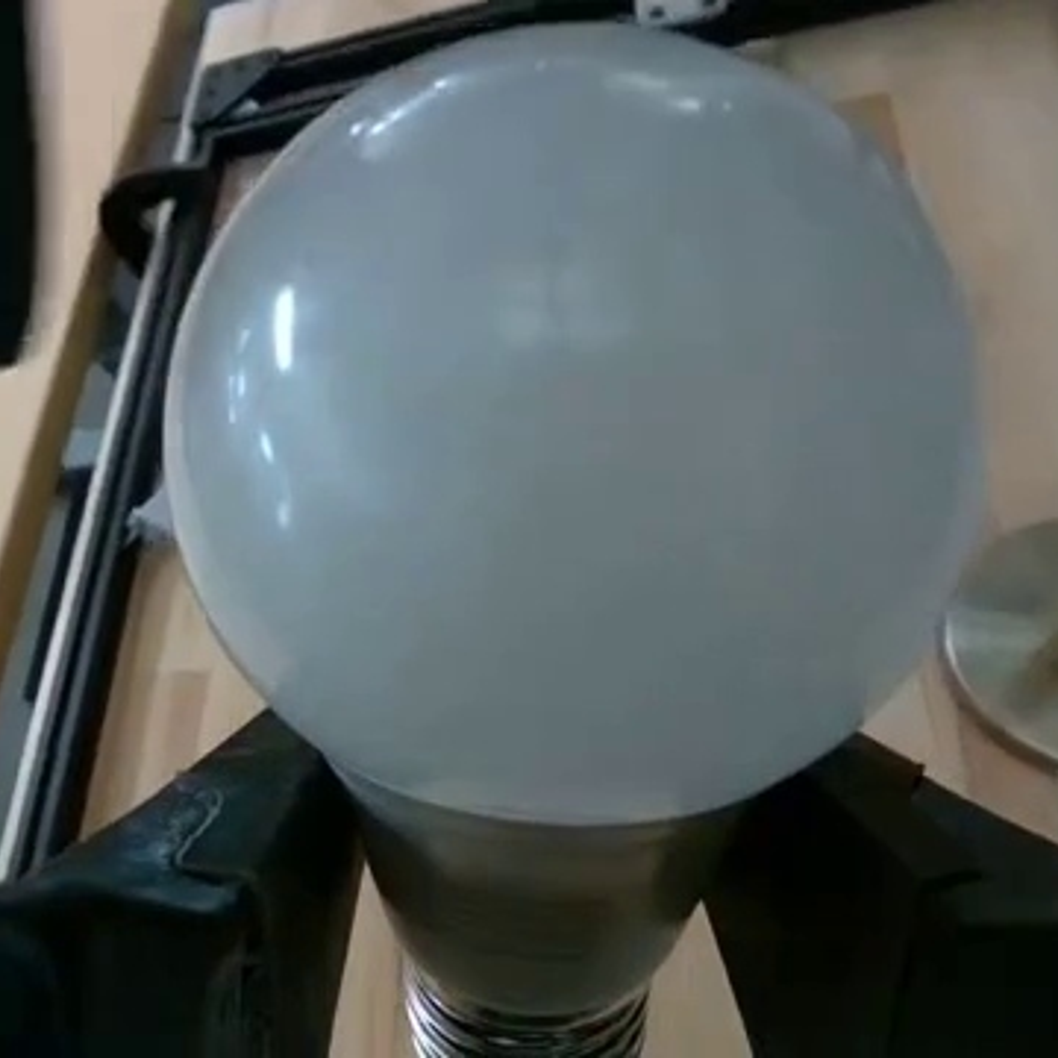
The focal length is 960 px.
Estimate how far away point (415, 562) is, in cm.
6.2
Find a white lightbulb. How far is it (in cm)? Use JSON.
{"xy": [565, 415], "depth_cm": 6.0}
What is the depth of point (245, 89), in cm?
67.0
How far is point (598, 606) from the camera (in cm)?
6.1
